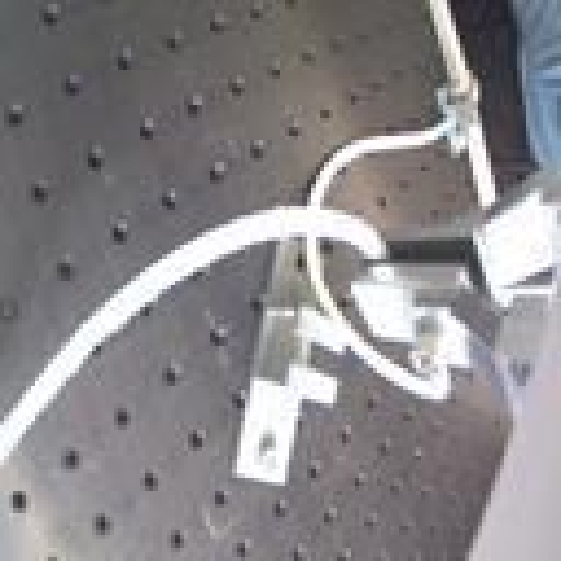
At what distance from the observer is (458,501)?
12.21 inches

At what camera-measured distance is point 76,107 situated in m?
0.167

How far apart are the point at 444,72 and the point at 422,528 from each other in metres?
0.245

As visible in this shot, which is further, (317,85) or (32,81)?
(317,85)

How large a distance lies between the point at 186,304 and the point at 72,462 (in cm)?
6.8

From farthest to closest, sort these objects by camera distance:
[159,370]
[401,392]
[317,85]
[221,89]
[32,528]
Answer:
[401,392] → [317,85] → [221,89] → [159,370] → [32,528]

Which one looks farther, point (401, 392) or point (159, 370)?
point (401, 392)

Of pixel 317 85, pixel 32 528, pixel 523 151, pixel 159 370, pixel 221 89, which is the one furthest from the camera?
pixel 523 151

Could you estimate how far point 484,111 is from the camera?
66.7 centimetres

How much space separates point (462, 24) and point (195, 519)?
2.384 feet

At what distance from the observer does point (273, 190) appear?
0.221 metres

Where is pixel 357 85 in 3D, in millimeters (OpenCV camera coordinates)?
(47, -85, 257)

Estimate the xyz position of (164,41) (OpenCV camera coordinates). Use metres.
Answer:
(-0.049, -0.079, 0.189)

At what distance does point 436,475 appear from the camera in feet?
0.963

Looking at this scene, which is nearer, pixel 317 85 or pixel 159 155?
pixel 159 155

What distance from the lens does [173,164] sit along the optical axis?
0.626 feet

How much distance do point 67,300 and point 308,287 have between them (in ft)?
0.379

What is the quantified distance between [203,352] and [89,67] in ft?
0.336

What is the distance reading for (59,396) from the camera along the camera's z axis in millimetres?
160

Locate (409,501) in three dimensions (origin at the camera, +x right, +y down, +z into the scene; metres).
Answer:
(0.086, 0.108, 0.277)

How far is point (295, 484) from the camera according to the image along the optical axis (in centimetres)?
22.3

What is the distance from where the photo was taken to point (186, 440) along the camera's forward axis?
19.0 cm

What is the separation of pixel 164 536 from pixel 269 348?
80 millimetres
